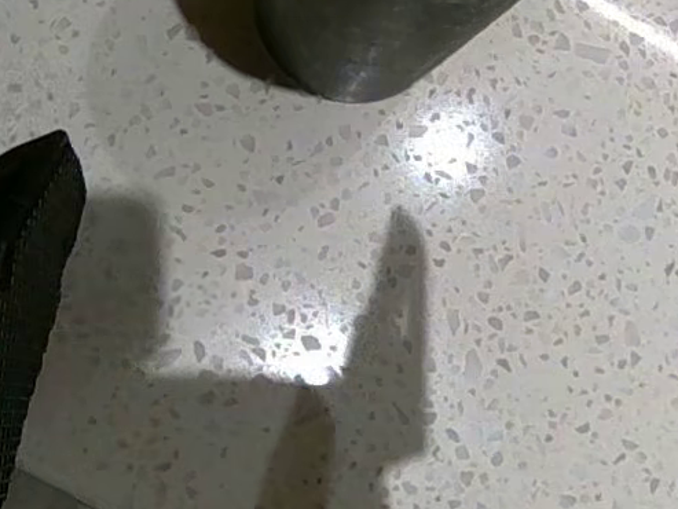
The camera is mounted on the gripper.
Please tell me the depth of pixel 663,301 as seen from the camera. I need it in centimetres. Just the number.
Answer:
27.8
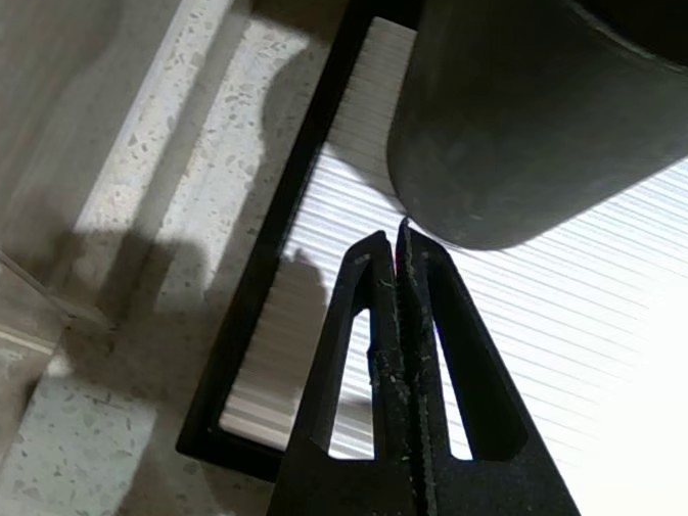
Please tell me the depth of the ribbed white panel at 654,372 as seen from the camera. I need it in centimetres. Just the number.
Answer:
21.1
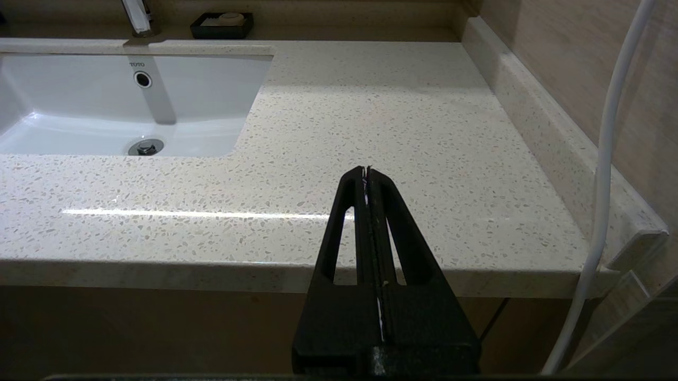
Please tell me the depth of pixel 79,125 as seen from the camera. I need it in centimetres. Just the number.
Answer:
63.1
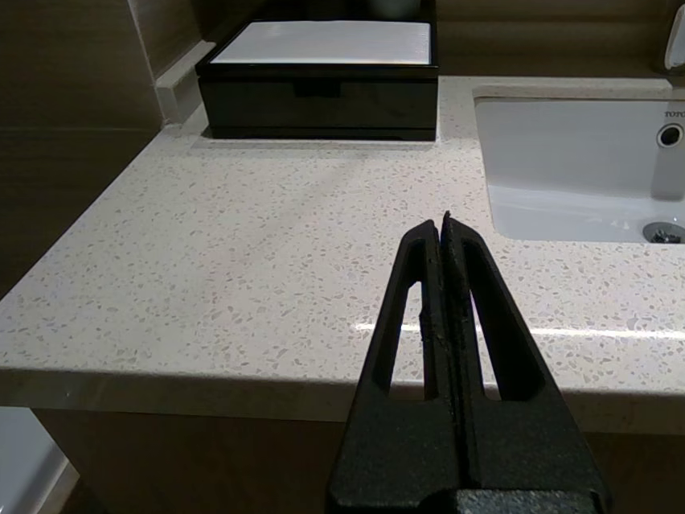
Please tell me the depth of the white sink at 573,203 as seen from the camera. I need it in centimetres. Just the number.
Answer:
65.0
